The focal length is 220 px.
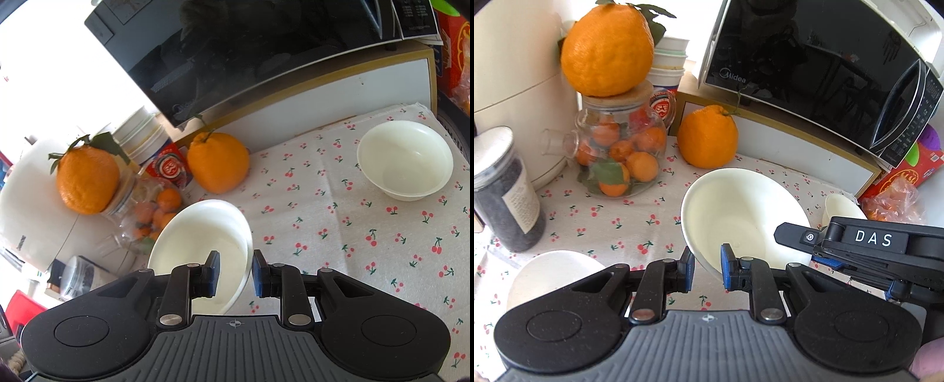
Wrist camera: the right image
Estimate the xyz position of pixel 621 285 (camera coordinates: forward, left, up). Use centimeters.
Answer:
(7.9, 3.5, -3.5)

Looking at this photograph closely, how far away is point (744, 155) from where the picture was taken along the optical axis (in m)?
0.427

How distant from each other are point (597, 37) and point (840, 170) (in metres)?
0.509

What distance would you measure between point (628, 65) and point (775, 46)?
211 millimetres

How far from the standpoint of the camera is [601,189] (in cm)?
24.8

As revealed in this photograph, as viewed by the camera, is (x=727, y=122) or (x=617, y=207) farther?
(x=727, y=122)

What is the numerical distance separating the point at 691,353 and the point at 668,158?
31.4 centimetres

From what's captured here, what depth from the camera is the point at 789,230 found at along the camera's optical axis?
0.156 m

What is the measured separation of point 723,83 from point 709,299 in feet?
0.947

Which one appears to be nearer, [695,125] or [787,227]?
[787,227]

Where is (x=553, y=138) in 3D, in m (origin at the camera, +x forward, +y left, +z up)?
(0.174, 0.154, 0.061)

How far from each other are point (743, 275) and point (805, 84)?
30.8cm

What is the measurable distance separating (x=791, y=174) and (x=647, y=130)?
292mm

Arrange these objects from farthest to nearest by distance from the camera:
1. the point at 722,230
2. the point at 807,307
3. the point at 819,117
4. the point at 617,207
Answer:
the point at 819,117 → the point at 617,207 → the point at 722,230 → the point at 807,307

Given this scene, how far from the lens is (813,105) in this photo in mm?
301

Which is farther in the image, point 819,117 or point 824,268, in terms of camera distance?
point 819,117

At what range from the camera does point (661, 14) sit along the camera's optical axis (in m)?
0.157

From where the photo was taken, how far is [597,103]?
0.183 m

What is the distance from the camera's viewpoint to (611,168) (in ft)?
0.765

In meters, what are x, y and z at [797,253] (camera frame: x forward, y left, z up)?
(0.165, -0.074, -0.045)

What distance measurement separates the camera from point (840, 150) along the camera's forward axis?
400mm

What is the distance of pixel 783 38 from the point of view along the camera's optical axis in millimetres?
231

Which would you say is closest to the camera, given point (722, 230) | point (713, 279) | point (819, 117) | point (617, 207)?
point (722, 230)
